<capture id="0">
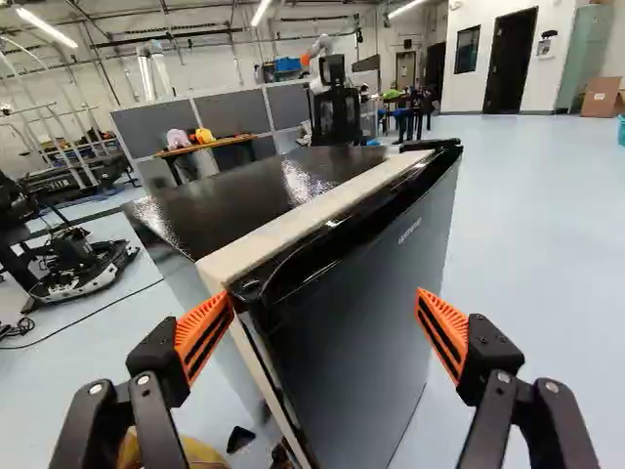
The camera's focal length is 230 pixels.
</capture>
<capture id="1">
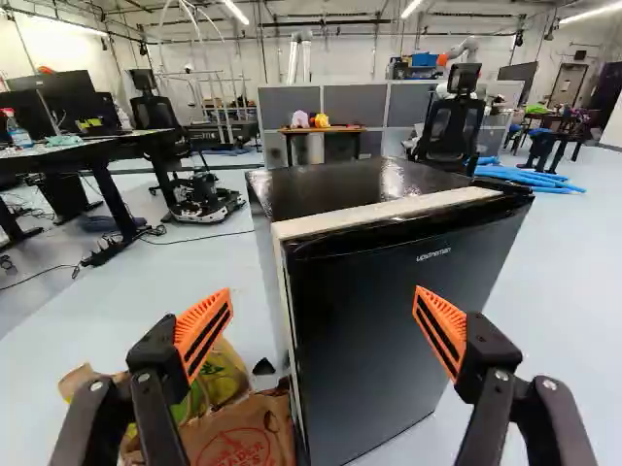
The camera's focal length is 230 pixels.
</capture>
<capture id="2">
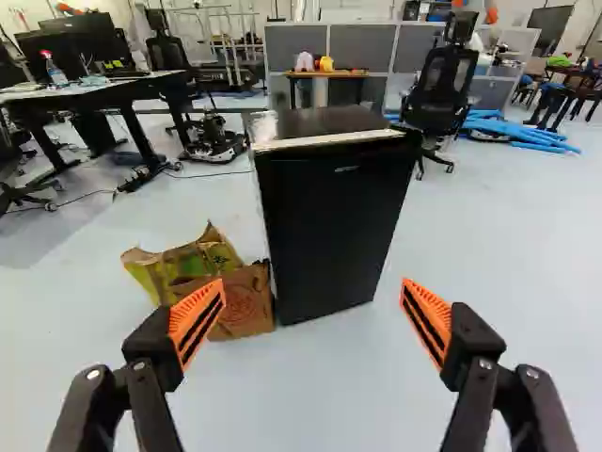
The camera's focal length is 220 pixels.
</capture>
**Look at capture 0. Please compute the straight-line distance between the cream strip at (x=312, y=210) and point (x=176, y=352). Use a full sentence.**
Going straight from the cream strip at (x=312, y=210) to point (x=176, y=352) covers 16.7 centimeters.

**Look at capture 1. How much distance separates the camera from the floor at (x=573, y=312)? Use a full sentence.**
The estimated depth of the floor at (x=573, y=312) from the camera is 115.2 centimeters.

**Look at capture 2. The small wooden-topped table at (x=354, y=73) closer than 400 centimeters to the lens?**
yep

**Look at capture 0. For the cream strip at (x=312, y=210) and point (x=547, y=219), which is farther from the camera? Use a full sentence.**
Of the two, the cream strip at (x=312, y=210) and point (x=547, y=219), the farther is point (x=547, y=219).

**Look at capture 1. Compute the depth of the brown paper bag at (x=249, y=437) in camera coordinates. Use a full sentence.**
The brown paper bag at (x=249, y=437) sits 56.1 centimeters from the camera.

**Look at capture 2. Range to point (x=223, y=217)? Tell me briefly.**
The picture puts point (x=223, y=217) at a depth of 162.8 centimeters.

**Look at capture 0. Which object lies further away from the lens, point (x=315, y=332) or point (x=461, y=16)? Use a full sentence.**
Between point (x=315, y=332) and point (x=461, y=16), the greater distance from the camera belongs to point (x=461, y=16).

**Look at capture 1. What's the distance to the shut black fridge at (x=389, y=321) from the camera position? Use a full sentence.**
The range from the camera to the shut black fridge at (x=389, y=321) is 39.6 centimeters.

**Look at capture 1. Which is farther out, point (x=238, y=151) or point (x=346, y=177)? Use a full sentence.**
Comparing point (x=238, y=151) with point (x=346, y=177), the object at greater depth is point (x=238, y=151).

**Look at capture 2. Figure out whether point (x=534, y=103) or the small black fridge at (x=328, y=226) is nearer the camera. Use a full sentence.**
Looking at the small black fridge at (x=328, y=226) and point (x=534, y=103), the camera sits closer to the small black fridge at (x=328, y=226).

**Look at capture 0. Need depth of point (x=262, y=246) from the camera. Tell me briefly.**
Point (x=262, y=246) is at a depth of 19.2 centimeters.

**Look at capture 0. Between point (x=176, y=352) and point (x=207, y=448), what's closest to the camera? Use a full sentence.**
Between point (x=176, y=352) and point (x=207, y=448), the one closer to the camera is point (x=176, y=352).

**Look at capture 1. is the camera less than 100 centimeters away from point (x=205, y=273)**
nope

